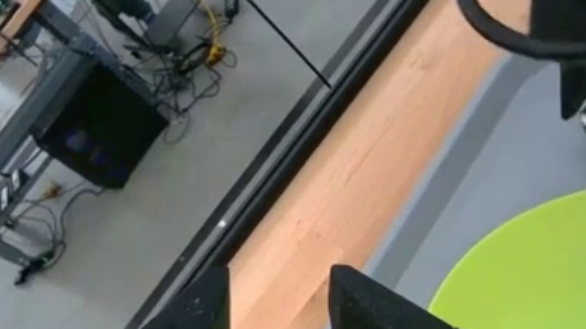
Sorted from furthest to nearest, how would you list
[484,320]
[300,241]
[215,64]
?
[215,64] → [300,241] → [484,320]

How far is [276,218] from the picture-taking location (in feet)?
1.674

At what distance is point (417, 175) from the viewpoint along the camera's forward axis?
44.8 cm

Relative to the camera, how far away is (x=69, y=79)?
91.04 inches

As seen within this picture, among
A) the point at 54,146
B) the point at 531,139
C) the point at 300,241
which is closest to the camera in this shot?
the point at 531,139

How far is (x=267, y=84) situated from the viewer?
231.2cm

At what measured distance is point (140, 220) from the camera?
2275 millimetres

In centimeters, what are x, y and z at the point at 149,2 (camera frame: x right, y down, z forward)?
(-97.2, -109.1, 333.1)

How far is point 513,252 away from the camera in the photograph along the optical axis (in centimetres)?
34.2

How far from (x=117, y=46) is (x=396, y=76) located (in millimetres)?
2878

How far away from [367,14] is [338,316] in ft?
7.234

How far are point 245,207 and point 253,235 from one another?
30mm

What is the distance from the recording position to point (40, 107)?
2328 millimetres

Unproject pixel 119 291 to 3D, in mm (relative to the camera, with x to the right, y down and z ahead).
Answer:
(-762, 556, 2057)

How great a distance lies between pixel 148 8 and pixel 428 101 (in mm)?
3000

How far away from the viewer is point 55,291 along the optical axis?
7.689ft

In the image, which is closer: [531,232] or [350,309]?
[350,309]

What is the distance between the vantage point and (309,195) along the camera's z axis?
503 mm

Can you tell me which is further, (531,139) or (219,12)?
(219,12)

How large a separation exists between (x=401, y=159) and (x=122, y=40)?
2970 mm

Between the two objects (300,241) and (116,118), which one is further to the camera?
(116,118)

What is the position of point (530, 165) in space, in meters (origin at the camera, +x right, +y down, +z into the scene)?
(0.177, 0.002, 0.393)

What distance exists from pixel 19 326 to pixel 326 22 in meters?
2.151
